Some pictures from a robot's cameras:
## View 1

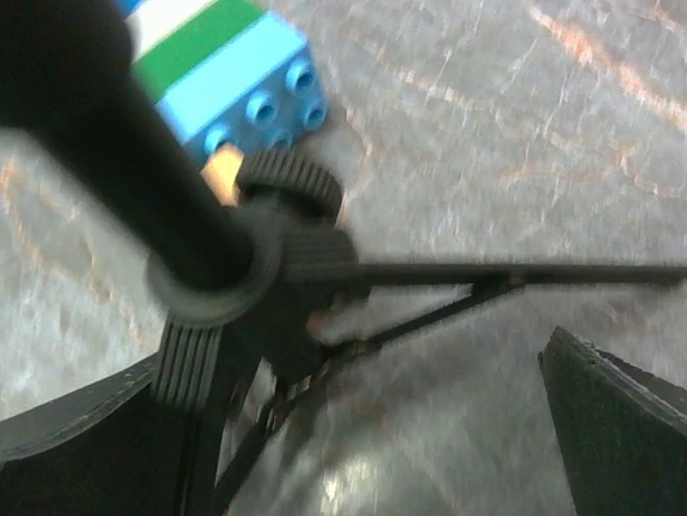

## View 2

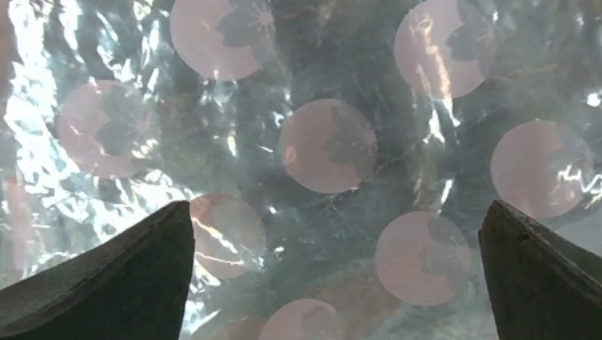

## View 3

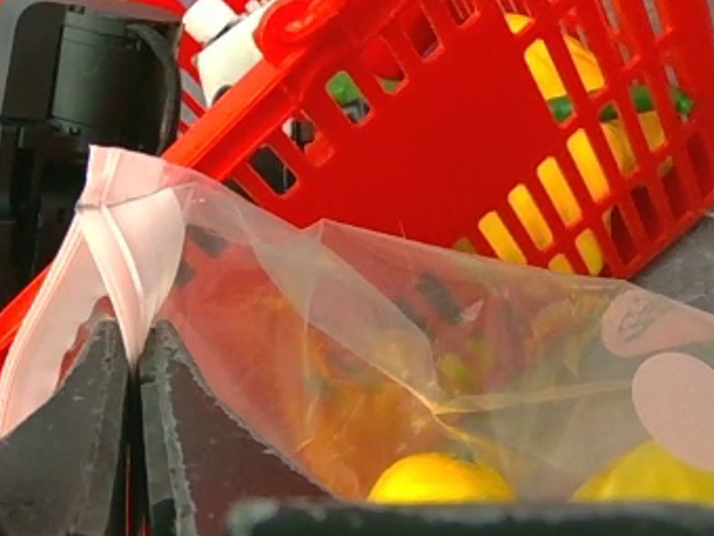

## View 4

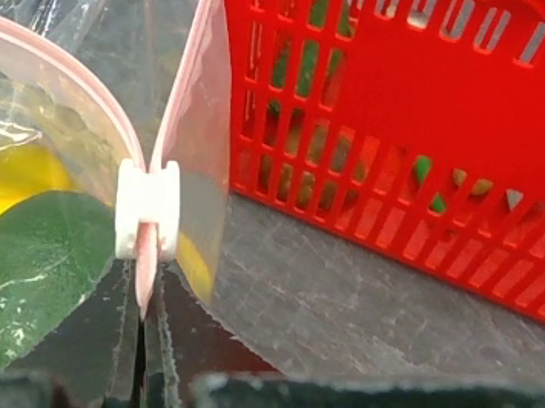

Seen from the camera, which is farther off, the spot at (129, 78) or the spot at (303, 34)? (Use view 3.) spot at (129, 78)
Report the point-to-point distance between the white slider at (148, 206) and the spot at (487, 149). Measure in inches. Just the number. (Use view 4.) 10.5
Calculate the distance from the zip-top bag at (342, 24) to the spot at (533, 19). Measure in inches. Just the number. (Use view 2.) 2.4
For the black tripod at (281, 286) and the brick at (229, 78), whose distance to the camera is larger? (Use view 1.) brick
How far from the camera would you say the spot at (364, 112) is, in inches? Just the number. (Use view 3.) 12.9
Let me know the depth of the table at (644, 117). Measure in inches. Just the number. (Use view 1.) 6.9
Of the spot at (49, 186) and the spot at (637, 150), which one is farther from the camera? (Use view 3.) spot at (637, 150)
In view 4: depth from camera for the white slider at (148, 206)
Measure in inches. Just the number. 4.9
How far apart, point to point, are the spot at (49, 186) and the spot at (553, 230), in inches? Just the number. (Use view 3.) 8.0
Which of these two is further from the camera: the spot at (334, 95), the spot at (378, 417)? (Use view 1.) spot at (334, 95)
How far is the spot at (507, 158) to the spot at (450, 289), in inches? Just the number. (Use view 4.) 5.2
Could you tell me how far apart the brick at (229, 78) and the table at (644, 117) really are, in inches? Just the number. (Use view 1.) 5.2
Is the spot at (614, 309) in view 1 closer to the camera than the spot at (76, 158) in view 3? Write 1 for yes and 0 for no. 1
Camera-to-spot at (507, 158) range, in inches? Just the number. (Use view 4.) 14.1
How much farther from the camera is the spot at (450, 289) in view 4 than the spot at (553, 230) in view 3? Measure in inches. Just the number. 2.8
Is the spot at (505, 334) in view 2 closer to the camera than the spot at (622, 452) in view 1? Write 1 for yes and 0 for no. 0
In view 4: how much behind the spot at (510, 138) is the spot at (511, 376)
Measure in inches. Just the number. 3.4
